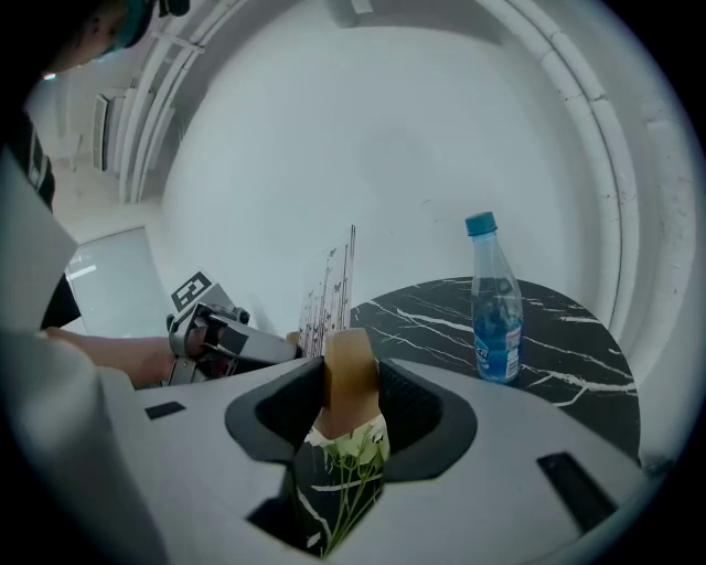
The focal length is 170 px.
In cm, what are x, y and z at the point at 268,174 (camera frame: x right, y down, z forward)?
(-42.7, -53.3, 71.0)

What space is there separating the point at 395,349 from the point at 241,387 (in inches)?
13.56

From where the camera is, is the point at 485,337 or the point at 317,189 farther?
the point at 317,189

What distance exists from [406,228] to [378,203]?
0.463 ft

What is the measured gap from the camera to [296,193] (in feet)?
2.284

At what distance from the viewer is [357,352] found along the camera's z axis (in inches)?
4.05

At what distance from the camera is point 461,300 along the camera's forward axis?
1.326 feet

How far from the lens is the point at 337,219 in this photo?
672mm

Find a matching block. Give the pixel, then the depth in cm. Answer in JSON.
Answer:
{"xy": [349, 371], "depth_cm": 9.9}

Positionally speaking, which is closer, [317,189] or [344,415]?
[344,415]

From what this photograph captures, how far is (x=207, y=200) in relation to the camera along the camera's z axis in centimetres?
96.3

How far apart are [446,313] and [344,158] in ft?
2.142

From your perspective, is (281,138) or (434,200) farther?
(281,138)

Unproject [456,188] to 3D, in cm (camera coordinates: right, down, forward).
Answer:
(35.2, -31.3, 47.2)

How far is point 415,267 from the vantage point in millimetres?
621

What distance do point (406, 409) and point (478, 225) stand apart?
16.9 centimetres

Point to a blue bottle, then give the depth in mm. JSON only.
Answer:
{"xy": [492, 313], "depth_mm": 151}

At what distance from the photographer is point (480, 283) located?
0.159 meters

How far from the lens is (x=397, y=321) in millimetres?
457
